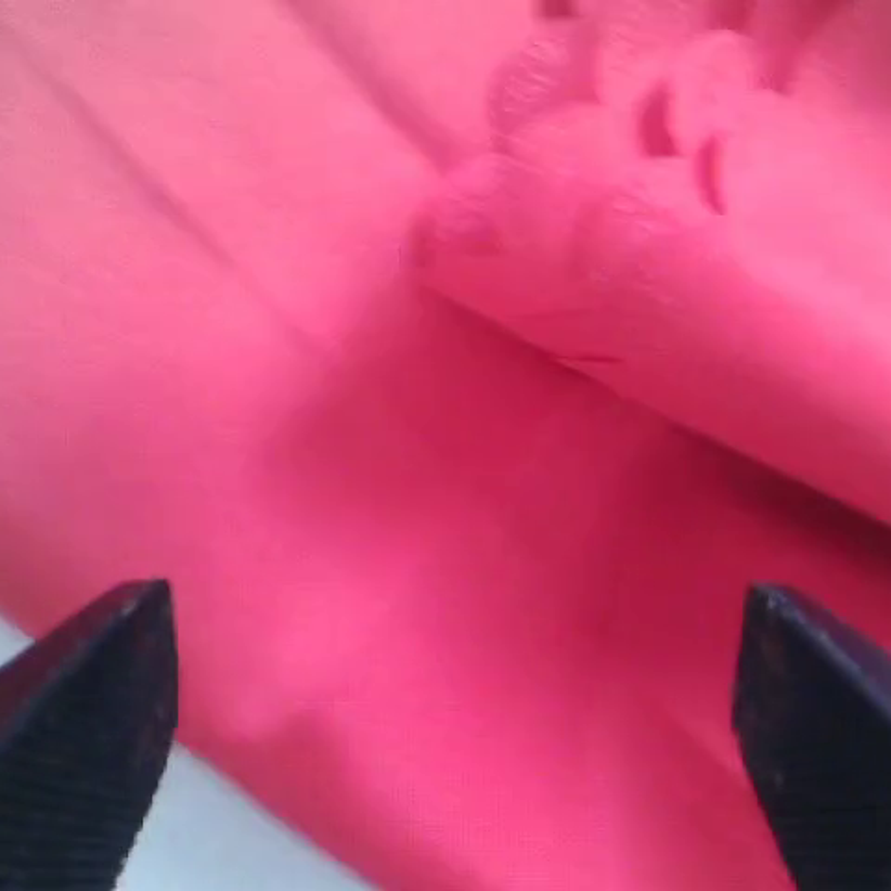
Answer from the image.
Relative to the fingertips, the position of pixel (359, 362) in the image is higher.
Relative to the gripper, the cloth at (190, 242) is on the left.
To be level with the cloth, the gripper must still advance 0.094 m.
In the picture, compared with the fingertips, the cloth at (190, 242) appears higher.
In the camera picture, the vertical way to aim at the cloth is up.
